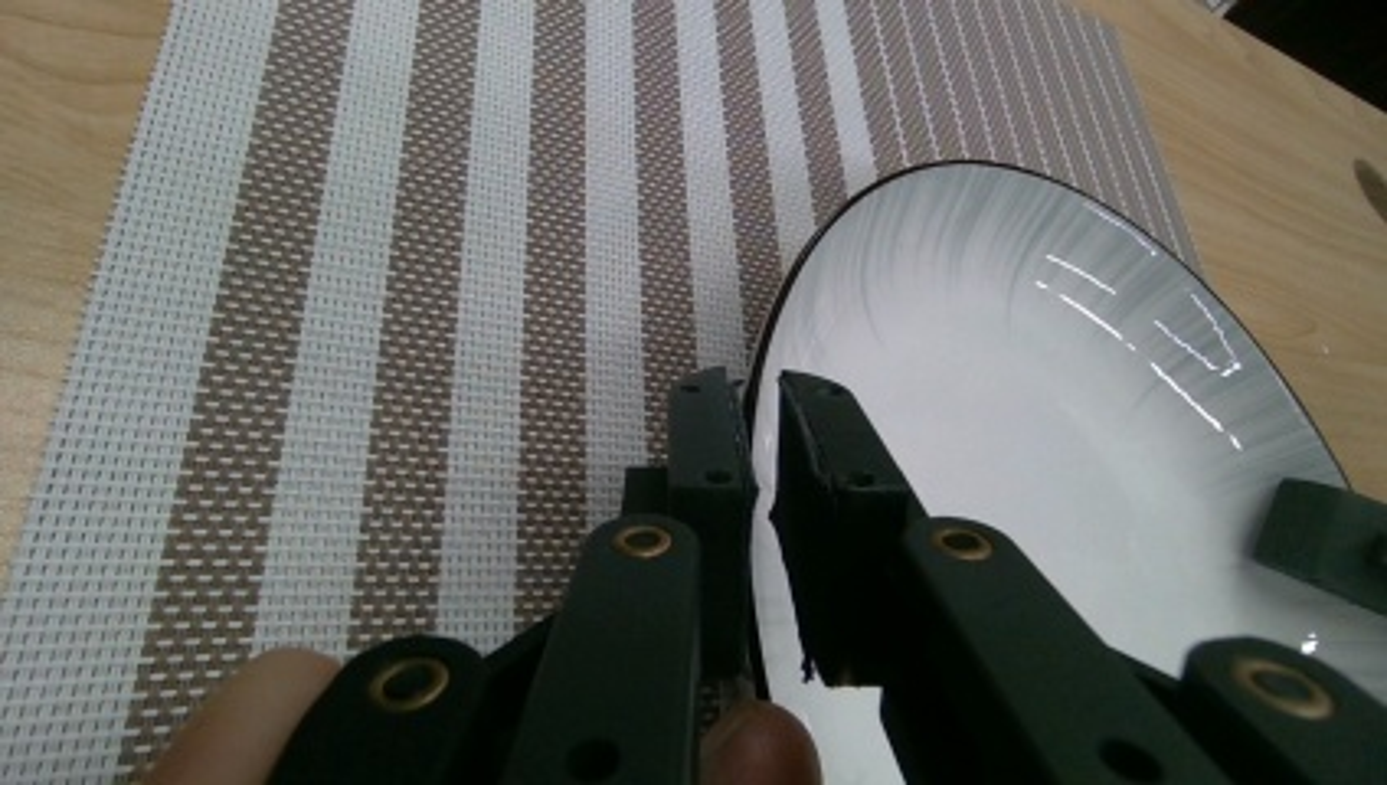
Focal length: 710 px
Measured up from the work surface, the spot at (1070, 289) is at 17 mm.
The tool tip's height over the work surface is 20 mm.
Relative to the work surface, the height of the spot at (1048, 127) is 0 mm.
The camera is 112 mm above the work surface.
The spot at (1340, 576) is 30 mm above the work surface.
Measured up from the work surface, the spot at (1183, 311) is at 28 mm.
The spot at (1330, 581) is 28 mm above the work surface.
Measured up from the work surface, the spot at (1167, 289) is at 28 mm.
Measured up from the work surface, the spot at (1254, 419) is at 26 mm.
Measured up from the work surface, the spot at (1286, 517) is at 24 mm.
